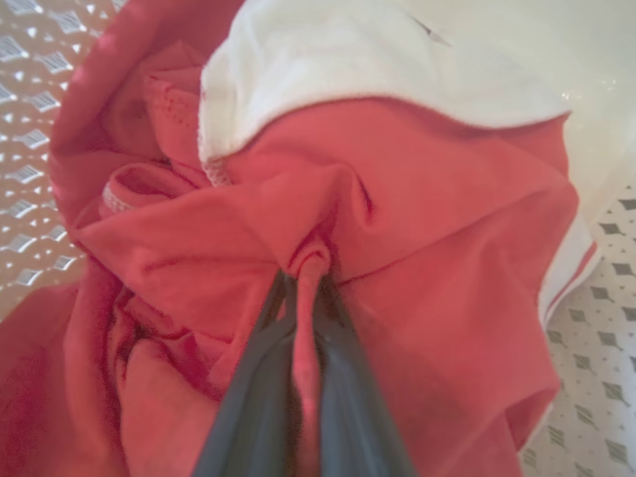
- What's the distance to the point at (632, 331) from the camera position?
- 130 millimeters.
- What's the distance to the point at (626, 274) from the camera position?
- 141 millimeters.
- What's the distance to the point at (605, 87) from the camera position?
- 151 millimeters.
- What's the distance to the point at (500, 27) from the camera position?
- 153 millimeters.
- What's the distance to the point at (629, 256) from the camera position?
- 143 millimeters.
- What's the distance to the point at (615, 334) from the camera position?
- 135 millimeters.
